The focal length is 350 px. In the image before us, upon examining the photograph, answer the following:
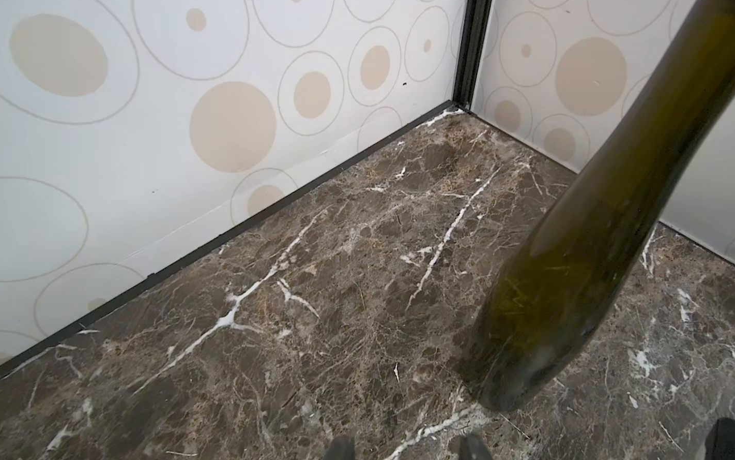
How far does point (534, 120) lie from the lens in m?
0.607

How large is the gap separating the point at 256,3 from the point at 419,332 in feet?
1.199

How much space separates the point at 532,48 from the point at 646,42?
16.2 centimetres

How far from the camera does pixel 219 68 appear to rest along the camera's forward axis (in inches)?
15.82

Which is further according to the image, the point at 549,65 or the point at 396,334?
the point at 549,65

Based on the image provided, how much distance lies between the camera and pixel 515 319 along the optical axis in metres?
0.218

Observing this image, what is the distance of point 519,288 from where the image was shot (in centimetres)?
20.7

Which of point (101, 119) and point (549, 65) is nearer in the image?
point (101, 119)

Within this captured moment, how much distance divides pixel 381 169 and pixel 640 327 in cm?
38.6

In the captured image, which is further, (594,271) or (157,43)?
(157,43)

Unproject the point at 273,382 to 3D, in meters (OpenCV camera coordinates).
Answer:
(-0.090, 0.142, 0.346)

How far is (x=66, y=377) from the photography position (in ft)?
1.198

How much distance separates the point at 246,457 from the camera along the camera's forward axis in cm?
30.7

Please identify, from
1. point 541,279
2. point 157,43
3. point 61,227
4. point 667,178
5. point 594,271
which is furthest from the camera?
point 61,227

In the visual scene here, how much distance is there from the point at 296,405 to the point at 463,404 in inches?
6.31

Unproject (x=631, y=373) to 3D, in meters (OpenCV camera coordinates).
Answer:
(0.275, 0.140, 0.323)

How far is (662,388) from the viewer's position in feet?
1.020

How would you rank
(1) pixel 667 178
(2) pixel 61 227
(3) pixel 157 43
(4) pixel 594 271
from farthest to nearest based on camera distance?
(2) pixel 61 227 > (3) pixel 157 43 > (4) pixel 594 271 > (1) pixel 667 178

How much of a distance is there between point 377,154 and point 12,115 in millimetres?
386

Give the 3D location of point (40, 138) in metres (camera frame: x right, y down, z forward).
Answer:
(-0.278, -0.071, 0.338)

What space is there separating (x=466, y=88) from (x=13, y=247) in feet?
2.159

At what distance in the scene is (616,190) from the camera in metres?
0.145

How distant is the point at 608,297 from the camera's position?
0.598ft
